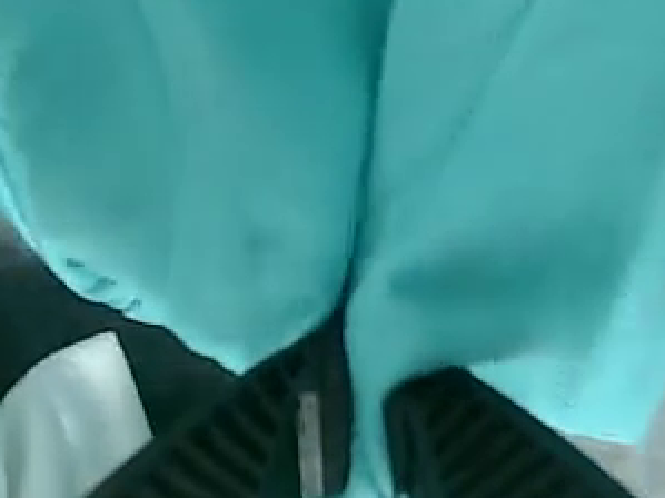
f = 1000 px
In camera coordinates, point (488,439) has a depth of 4.3 inches.
From the lens, point (243,296) is about 6.3 inches away.
Measured in 3D, the distance from point (312,156) to point (361,103) is 0.4 inches.
Looking through the camera, point (361,103) is about 6.0 inches away.
The camera sees point (163,214) at a depth of 6.4 inches.
Point (18,456) has a depth from the camera of 6.3 inches.
The distance separating point (18,456) and point (488,439) is roughly 3.2 inches.
